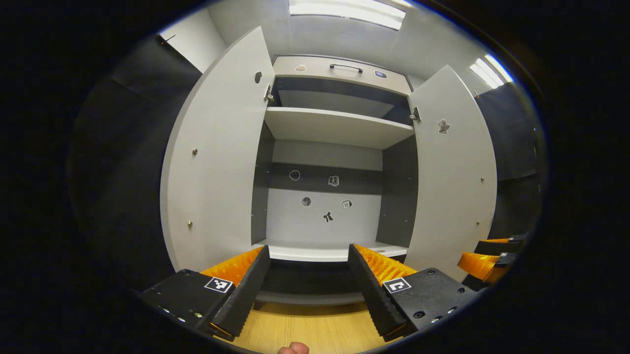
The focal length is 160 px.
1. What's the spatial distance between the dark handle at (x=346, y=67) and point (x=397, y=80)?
Roughly 0.200m in a straight line.
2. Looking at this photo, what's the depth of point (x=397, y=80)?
0.402m, roughly.
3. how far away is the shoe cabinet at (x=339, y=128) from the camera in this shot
0.454m, roughly.
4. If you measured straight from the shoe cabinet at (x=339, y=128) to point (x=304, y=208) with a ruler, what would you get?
Roughly 0.370m in a straight line.
